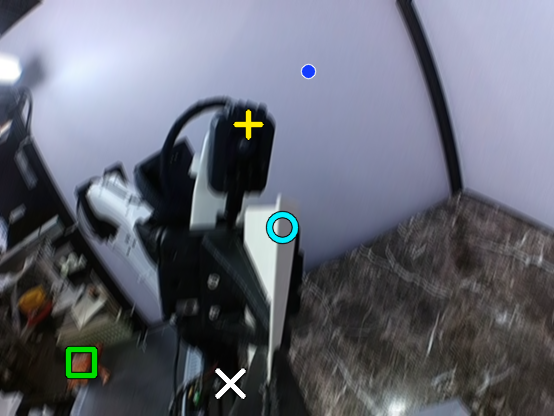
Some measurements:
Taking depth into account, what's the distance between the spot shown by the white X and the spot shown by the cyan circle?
500 mm

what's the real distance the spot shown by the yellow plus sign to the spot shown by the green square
836 mm

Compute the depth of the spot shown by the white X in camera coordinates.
490 mm

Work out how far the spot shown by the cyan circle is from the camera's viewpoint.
114 mm

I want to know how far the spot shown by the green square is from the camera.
633 mm

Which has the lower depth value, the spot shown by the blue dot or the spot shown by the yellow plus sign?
the spot shown by the yellow plus sign

